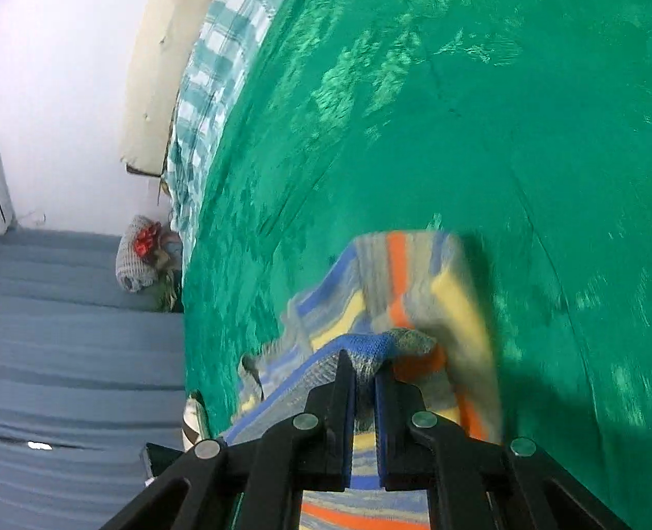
Q1. Using depth, how far is pixel x=157, y=218 from pixel x=151, y=449? No need to be exact.
A1. 224 cm

Q2. Tell me how far into the scene pixel x=157, y=218 sits, measured from the camera. No need to be exact.
A2. 226 cm

Q3. What's the difference between how far pixel x=126, y=203 is and how far pixel x=151, y=449 is from the camera? No need to be exact.
A3. 162 cm

Q4. So how far away from us is pixel x=333, y=445 in this picture? No need to be exact.
A4. 7 cm

Q5. Quick one: depth of pixel x=194, y=107? No need to be exact.
A5. 113 cm

